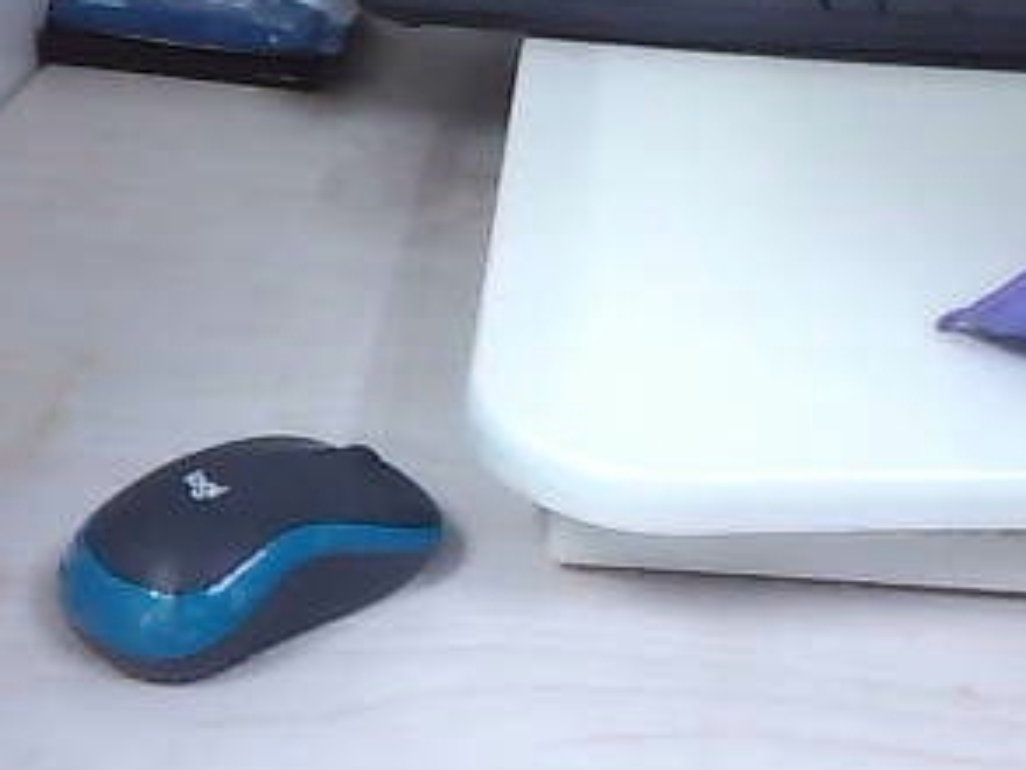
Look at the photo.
Is the blue-grey mouse's pixel x-coordinate less than half the image width? Return JSON. Answer: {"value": "yes"}
Want the blue-grey mouse farther from the image centre? Push it from which side, left or right? Return JSON. Answer: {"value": "right"}
